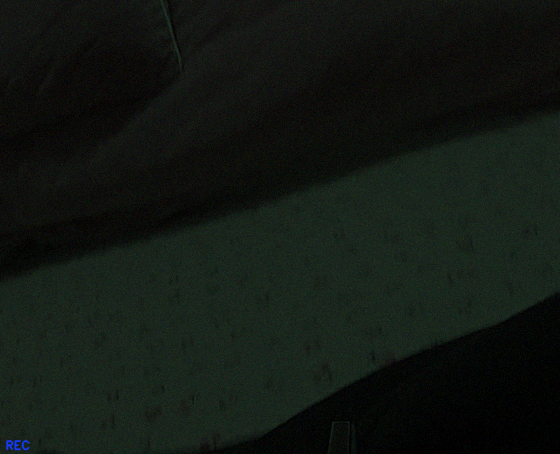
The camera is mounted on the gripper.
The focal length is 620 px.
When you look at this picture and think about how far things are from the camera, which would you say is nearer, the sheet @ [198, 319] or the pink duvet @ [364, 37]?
the sheet
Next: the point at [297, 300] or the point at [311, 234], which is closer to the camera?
the point at [297, 300]
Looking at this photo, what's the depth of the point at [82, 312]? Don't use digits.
twenty-two inches
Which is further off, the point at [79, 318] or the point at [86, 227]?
the point at [86, 227]
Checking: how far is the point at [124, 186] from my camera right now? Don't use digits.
twenty-six inches
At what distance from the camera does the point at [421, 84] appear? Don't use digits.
twenty-three inches
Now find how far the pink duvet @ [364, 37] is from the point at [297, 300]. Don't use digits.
eleven inches
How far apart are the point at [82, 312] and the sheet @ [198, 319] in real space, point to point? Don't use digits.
six inches
